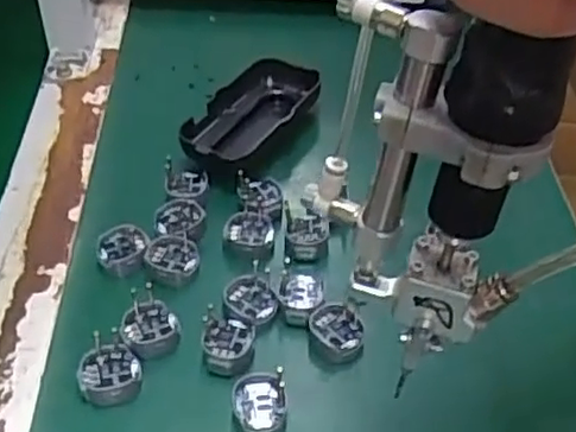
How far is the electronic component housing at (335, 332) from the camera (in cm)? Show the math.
Edge pixels: (336, 302), (336, 362)
Physical size ≈ 3.0 cm
Apparent size = 362 − 302 = 60 px
Focal length ≈ 770 px
Distance from the camera = focal length × physical size / apparent size = 770 × 3.0 / 60 = 38.5 cm
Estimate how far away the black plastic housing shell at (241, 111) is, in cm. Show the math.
Edge pixels: (192, 159), (306, 68)
Physical size ≈ 9.6 cm
Apparent size = √((306 − 192)² + (159 − 68)²) = 146 px
Distance from the camera = focal length × physical size / apparent size = 770 × 9.6 / 146 = 50.6 cm
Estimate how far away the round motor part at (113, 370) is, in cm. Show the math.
Edge pixels: (99, 333), (99, 408)
Physical size ≈ 3.6 cm
Apparent size = 408 − 333 = 75 px
Distance from the camera = focal length × physical size / apparent size = 770 × 3.6 / 75 = 37.0 cm
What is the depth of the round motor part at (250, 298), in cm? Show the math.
Edge pixels: (256, 272), (256, 330)
Physical size ≈ 3.0 cm
Apparent size = 330 − 272 = 58 px
Distance from the camera = focal length × physical size / apparent size = 770 × 3.0 / 58 = 39.8 cm
